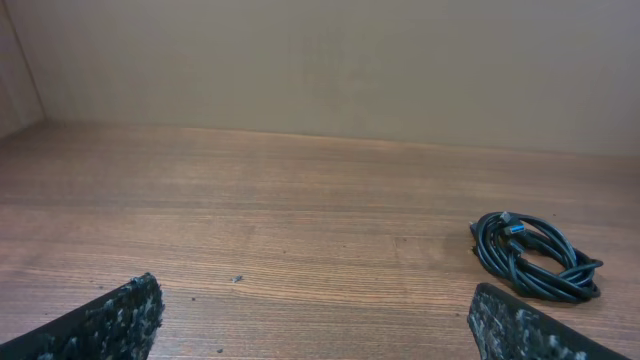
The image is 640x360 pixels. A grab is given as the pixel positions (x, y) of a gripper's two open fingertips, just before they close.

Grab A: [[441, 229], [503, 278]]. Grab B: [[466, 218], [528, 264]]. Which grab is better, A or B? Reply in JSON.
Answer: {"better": "B", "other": "finger_hits_object"}

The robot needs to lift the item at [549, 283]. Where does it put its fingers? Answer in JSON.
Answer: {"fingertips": [[552, 270], [606, 277]]}

